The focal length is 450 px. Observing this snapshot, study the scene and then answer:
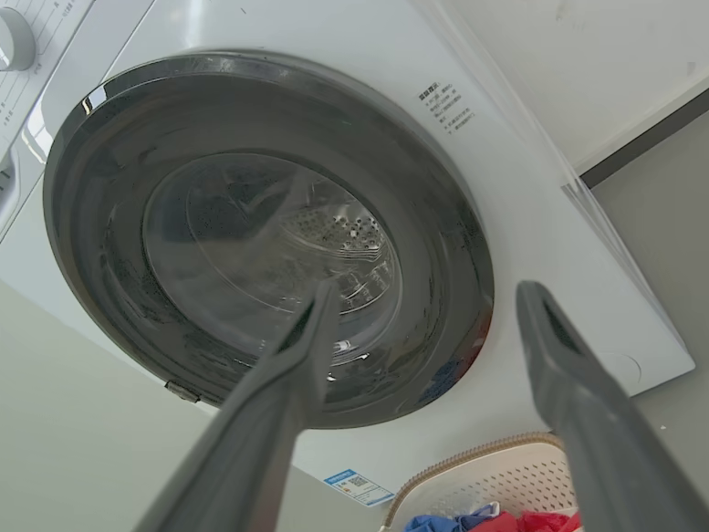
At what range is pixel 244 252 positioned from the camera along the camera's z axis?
1.932 feet

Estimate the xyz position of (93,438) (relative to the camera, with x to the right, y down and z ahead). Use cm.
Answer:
(-69.6, 46.3, 129.4)

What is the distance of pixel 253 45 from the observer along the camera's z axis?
1.325 ft

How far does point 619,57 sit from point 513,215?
26.64 inches

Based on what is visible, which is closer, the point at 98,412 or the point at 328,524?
the point at 328,524

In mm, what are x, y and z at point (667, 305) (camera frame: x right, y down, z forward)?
(501, 63, 655)

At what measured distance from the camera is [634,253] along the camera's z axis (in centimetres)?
77.8

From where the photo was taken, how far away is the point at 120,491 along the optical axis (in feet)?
4.232

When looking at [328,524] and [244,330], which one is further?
[328,524]

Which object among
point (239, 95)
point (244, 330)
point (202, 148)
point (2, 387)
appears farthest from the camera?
point (2, 387)

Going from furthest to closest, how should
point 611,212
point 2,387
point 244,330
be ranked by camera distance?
point 2,387 > point 611,212 > point 244,330

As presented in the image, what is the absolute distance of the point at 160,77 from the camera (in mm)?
390

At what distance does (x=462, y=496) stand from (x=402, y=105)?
52.6cm

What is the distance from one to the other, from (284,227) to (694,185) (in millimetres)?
766

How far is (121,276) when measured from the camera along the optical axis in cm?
56.9

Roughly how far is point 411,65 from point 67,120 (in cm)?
31.9

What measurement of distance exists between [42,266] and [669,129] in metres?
1.159

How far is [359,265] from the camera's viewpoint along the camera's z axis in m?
0.586

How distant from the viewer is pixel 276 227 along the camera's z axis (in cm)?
56.1

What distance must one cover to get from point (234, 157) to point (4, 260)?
1.198 feet

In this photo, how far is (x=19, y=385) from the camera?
1.252 meters

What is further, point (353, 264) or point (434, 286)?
point (353, 264)

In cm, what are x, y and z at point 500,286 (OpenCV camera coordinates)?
(16.7, 2.2, 49.9)
